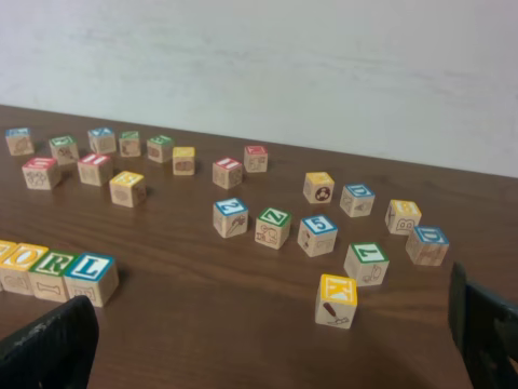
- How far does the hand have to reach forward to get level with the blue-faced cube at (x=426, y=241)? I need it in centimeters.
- ~24.0 cm
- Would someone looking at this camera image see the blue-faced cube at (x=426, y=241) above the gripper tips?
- yes
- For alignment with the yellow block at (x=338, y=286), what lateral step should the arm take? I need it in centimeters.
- right: 6.2 cm
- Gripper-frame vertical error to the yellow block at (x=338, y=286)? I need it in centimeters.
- down: 12.6 cm
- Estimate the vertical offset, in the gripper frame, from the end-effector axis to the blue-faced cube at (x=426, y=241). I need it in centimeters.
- down: 12.6 cm
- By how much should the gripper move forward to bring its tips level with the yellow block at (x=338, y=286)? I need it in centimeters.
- ~16.7 cm
